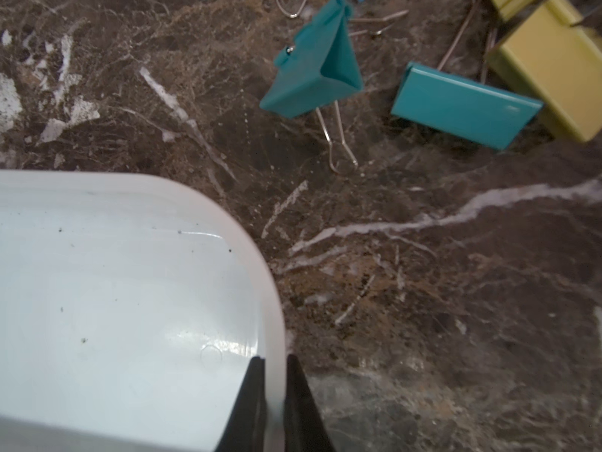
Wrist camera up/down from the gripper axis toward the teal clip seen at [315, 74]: up
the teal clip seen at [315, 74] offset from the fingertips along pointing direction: 1.6 in
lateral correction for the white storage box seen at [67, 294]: left
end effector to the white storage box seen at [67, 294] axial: 2.1 in
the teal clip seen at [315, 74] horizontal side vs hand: right
